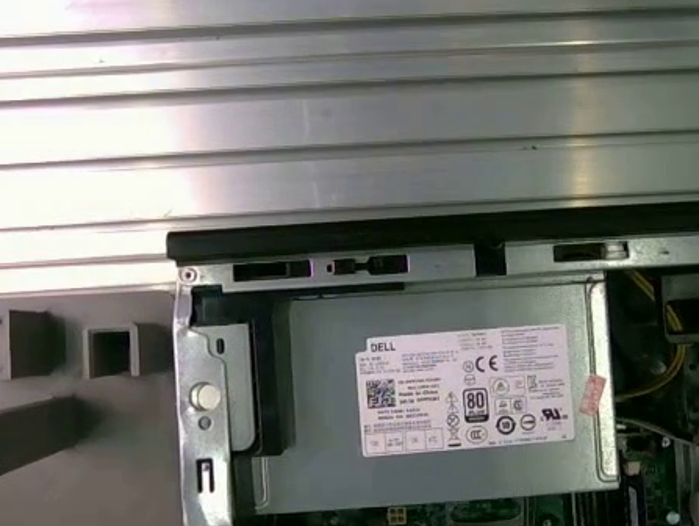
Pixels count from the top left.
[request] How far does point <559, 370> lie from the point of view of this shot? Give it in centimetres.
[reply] 22.0 centimetres.
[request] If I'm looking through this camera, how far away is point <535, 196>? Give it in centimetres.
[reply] 38.9 centimetres.
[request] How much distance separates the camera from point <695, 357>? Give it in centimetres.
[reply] 35.6 centimetres.
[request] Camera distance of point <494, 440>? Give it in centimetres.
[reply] 21.8 centimetres.
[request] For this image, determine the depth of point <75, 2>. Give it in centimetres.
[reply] 40.8 centimetres.
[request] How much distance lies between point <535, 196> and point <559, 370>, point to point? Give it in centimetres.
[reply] 19.2 centimetres.
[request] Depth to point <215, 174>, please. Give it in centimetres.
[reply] 39.4 centimetres.
